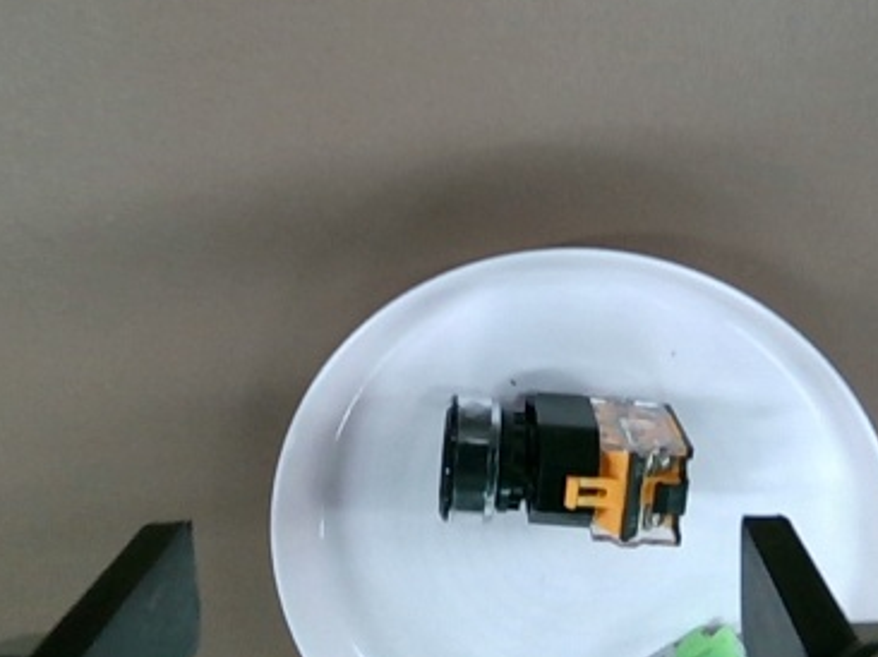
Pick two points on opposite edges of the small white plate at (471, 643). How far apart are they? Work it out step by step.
True size ≈ 17.9 cm
Opposite edges: (285, 609), (835, 376)
Apparent size = √((835 - 285)² + (609 - 376)²) = 597 px
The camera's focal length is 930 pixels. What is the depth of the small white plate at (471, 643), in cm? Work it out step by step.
Depth = focal length × true size / apparent size = 930 × 17.9 / 597 = 27.9 cm
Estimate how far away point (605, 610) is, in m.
0.289
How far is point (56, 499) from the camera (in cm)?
30.7
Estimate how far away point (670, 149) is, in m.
0.268
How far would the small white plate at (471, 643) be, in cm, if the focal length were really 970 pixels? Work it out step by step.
Depth = focal length × true size / apparent size = 970 × 17.9 / 597 = 29.1 cm
